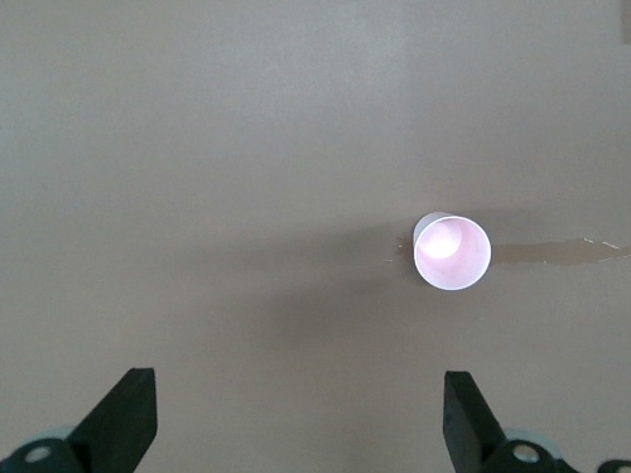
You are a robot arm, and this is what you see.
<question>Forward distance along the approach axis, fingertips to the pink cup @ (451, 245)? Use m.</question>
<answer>Roughly 0.384 m.</answer>
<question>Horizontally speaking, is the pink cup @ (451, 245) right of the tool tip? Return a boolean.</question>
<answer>True</answer>
